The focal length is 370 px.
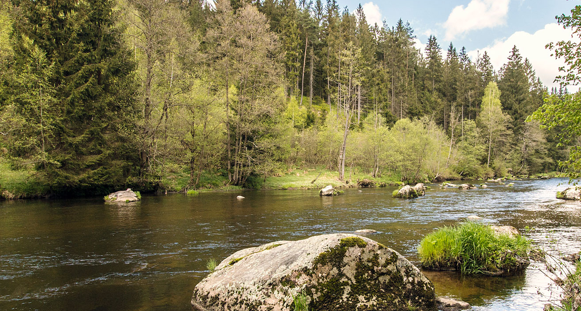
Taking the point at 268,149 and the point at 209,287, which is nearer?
the point at 209,287

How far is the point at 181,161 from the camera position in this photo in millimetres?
35789

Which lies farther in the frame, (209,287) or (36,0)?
(36,0)

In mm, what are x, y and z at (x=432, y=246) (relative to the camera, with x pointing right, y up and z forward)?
(3843, -2429, 9560)

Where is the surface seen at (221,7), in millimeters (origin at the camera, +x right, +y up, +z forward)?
(-6183, 13780, 36025)

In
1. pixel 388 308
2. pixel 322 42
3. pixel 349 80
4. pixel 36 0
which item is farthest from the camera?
pixel 322 42

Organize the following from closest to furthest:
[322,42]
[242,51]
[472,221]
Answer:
[472,221], [242,51], [322,42]

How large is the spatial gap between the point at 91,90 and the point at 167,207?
12370 millimetres

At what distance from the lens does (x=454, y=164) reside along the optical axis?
56302mm

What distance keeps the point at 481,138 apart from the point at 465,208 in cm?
4948

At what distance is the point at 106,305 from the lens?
24.8ft

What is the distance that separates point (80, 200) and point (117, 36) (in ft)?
43.4

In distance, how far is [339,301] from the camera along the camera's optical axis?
6.02 metres

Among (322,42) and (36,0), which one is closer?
(36,0)

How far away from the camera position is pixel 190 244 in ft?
41.8

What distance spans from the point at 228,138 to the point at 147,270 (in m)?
28.2

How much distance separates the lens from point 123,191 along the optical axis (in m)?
26.9

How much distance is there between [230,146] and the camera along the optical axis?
125ft

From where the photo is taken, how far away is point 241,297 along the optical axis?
653cm

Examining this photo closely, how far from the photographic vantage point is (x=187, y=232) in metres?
14.8

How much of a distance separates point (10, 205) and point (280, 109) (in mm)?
23616

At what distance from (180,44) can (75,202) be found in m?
15.8

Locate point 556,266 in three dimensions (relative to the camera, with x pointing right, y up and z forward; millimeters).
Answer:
(6131, -2545, 7859)
